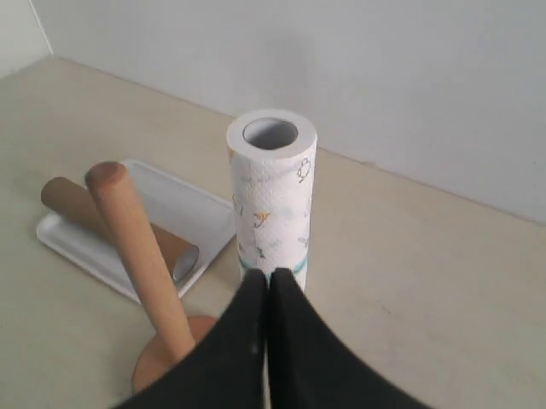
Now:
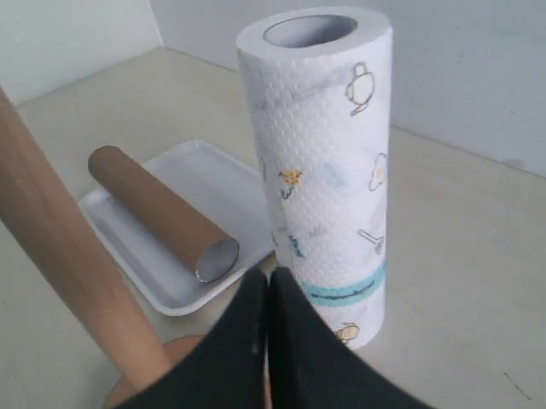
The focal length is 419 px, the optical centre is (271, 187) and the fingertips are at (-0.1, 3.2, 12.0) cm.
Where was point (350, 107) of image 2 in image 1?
[299, 179]
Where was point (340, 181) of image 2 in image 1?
[291, 216]
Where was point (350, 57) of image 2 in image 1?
[300, 157]
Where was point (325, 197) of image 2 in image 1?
[282, 225]
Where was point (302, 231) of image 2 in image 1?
[266, 244]
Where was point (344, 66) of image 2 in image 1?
[297, 162]
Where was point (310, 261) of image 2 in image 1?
[270, 259]
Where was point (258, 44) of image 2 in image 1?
[245, 146]
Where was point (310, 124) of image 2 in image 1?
[277, 190]
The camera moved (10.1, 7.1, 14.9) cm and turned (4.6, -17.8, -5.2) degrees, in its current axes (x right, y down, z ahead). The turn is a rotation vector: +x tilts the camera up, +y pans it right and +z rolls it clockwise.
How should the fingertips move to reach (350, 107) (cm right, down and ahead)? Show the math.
Same point in image 1: (299, 179)
Lens distortion: small
Without the rotation = (299, 179) rotated by (-4.6, 17.8, 5.2) degrees = (436, 223)
Disparity in y = 223 - 107 = 116 px
Pixels from centre = 223 - 187 = 36 px
Depth = (focal length * move down - pixels from centre * move ahead) / disparity = (419 * 7.1 - 36 * 14.9) / 116 = (2974.9 - 536.4) / 116 = 2438.5 / 116 = 21.0 cm
Right of the camera = (x - centre x) * depth / focal length = (350 - 271) * 21.0 / 419 = 4.0 cm
Down from the camera = (y - centre y) * depth / focal length = (107 - 187) * 21.0 / 419 = -4.0 cm
From the fingertips = (right, down, depth) - fingertips = (4.0, -4.0, 21.0) - (-0.1, 3.2, 12.0) = (4.1, -7.2, 9.0) cm
Between the fingers? no
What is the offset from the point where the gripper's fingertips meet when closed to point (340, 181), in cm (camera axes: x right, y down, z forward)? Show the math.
Same point in image 1: (291, 216)
Lens distortion: small
Without the rotation = (291, 216) rotated by (-4.6, 17.8, 5.2) degrees = (424, 261)
Disparity in x = 424 - 340 = 84 px
Pixels from centre = 424 - 271 = 153 px
Depth = (focal length * move right - pixels from centre * move ahead) / disparity = (419 * 10.1 - 153 * 14.9) / 84 = (4231.9 - 2279.7) / 84 = 1952.2 / 84 = 23.2 cm
Right of the camera = (x - centre x) * depth / focal length = (340 - 271) * 23.2 / 419 = 3.8 cm
Down from the camera = (y - centre y) * depth / focal length = (181 - 187) * 23.2 / 419 = -0.3 cm
From the fingertips = (right, down, depth) - fingertips = (3.8, -0.3, 23.2) - (-0.1, 3.2, 12.0) = (3.9, -3.5, 11.2) cm
Between the fingers? no
